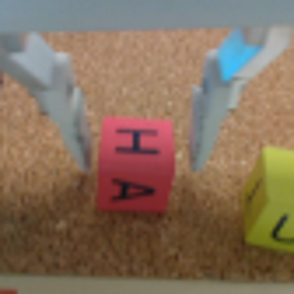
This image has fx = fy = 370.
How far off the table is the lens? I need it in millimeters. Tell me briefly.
The camera is 164 mm above the table.
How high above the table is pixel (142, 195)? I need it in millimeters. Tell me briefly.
Measured up from the table, pixel (142, 195) is at 15 mm.
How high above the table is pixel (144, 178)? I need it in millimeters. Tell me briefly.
Relative to the table, the height of pixel (144, 178) is 28 mm.
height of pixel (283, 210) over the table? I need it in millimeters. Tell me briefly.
Measured up from the table, pixel (283, 210) is at 32 mm.
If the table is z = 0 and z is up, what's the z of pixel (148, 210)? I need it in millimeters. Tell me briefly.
Measured up from the table, pixel (148, 210) is at 0 mm.
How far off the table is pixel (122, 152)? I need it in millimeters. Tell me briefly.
Relative to the table, the height of pixel (122, 152) is 35 mm.
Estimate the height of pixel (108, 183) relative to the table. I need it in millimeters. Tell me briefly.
Pixel (108, 183) is 23 mm above the table.
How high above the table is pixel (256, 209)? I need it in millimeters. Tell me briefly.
Relative to the table, the height of pixel (256, 209) is 22 mm.
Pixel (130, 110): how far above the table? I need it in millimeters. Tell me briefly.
Pixel (130, 110) is 0 mm above the table.
